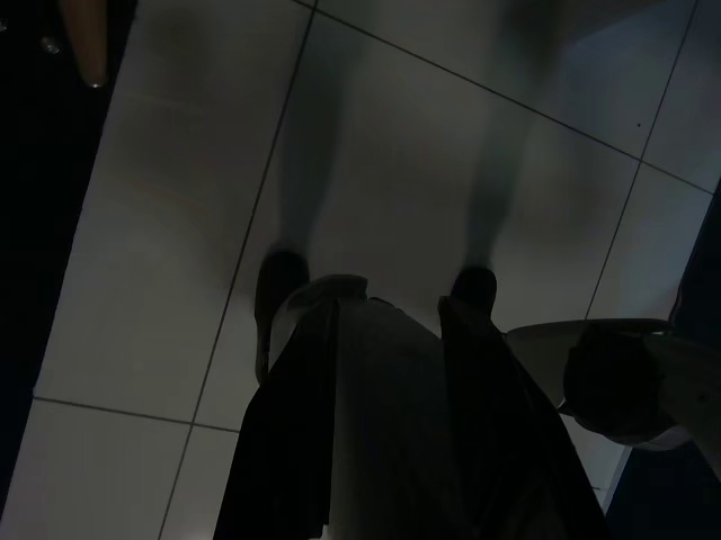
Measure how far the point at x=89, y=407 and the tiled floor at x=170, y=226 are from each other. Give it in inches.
9.5
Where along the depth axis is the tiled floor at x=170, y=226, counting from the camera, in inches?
21.4
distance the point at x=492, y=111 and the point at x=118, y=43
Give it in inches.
18.3
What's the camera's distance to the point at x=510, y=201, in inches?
26.0
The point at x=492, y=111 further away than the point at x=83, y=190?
Yep
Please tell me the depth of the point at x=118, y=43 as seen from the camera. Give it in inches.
19.6
